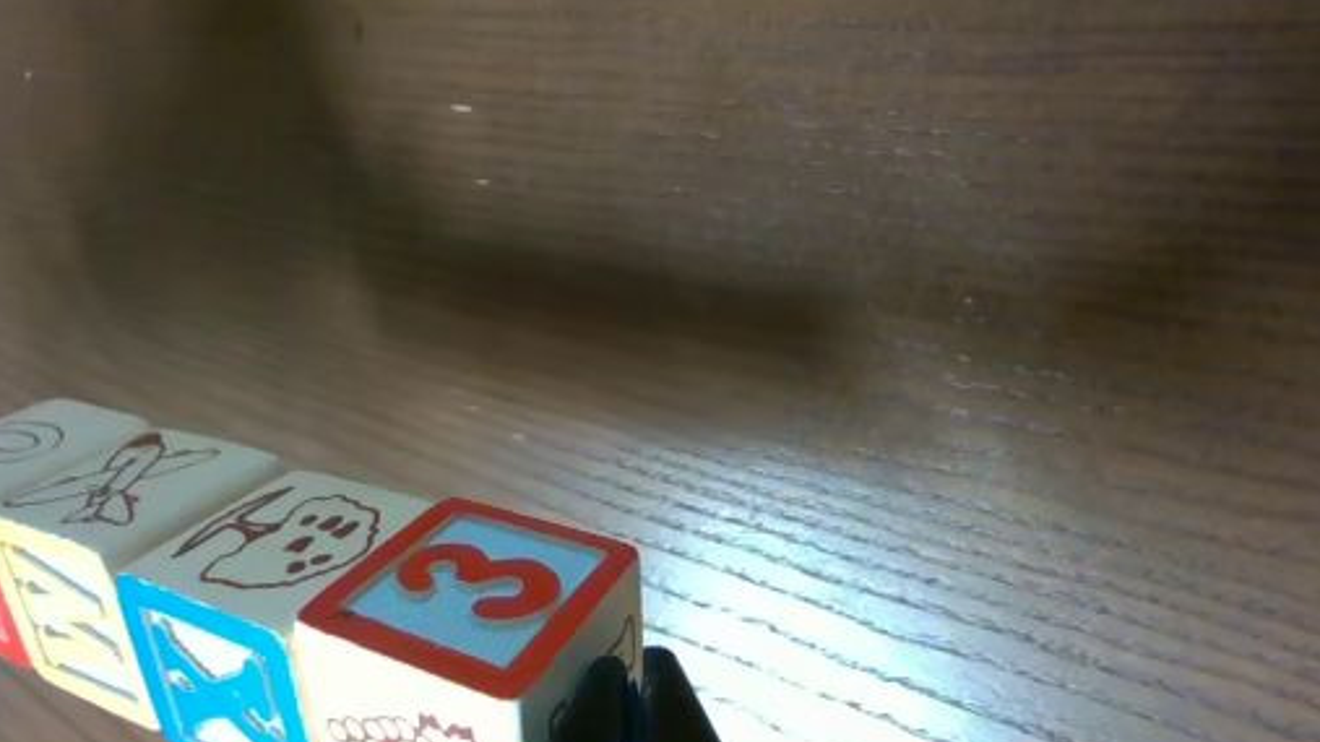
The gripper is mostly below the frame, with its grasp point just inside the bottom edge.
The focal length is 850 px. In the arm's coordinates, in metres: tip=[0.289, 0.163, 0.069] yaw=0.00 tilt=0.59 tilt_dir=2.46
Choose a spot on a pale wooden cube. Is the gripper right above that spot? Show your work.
Pale wooden cube: at (451, 636)
Going straight down, the gripper lands at: (798, 565)
Offset right in the picture ≈ -0.014 m
Offset up in the picture ≈ 0.010 m (measured in the arm's xy plane; from this camera angle, the point appears below the landing spot)
Picture right, in the arm's axes = (cos(yaw), sin(yaw)) = (cos(0.00), sin(0.00)) = (1.000, 0.000)
Picture up, in the arm's axes = (-sin(yaw), cos(yaw)) = (0.000, 1.000)
Move = offset right · picture right + offset up · picture up = -0.014 · (1.000, 0.000) + 0.010 · (0.000, 1.000) = (-0.014, 0.010) m
Target = tip + move = (0.289, 0.163) + (-0.014, 0.010) = (0.275, 0.173) m
Length of the move = √((-0.014)² + 0.010²) = 0.017 m
Lined up (within 0.02 m)? 0.017 < 0.02, so yes
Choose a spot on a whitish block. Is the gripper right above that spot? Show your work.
Whitish block: at (214, 594)
Going straight down, the gripper lands at: (798, 565)
Offset right in the picture ≈ -0.047 m
Offset up in the picture ≈ 0.011 m (measured in the arm's xy plane; from this camera angle, the point appears below the landing spot)
Picture right, in the arm's axes = (cos(yaw), sin(yaw)) = (cos(0.00), sin(0.00)) = (1.000, 0.000)
Picture up, in the arm's axes = (-sin(yaw), cos(yaw)) = (0.000, 1.000)
Move = offset right · picture right + offset up · picture up = -0.047 · (1.000, 0.000) + 0.011 · (0.000, 1.000) = (-0.047, 0.011) m
Target = tip + move = (0.289, 0.163) + (-0.047, 0.011) = (0.242, 0.174) m
Length of the move = √((-0.047)² + 0.011²) = 0.048 m
Lined up (within 0.02 m)? 0.048 ≥ 0.02, so no
